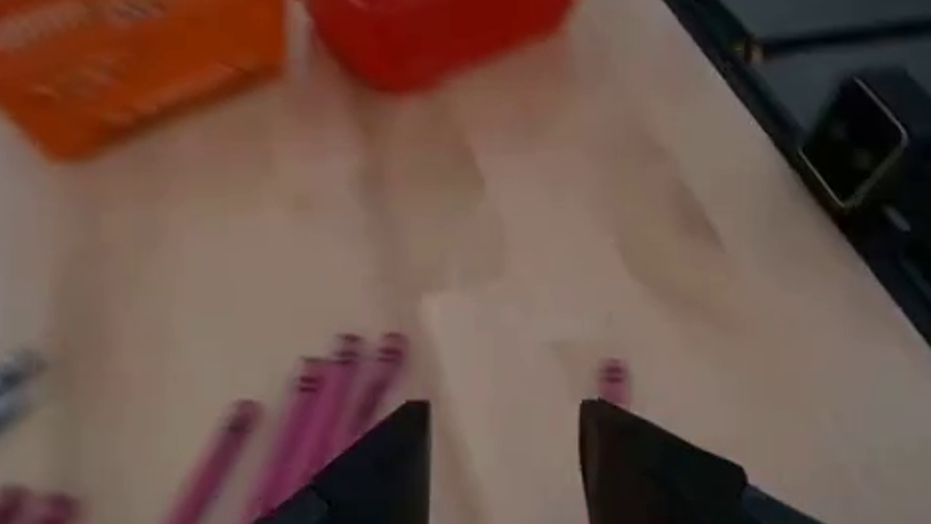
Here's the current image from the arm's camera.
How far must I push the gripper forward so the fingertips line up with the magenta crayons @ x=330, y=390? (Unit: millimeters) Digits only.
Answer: 118
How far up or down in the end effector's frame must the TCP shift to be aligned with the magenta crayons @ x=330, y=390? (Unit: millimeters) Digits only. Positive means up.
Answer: -49
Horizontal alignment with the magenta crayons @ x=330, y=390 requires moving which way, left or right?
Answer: left
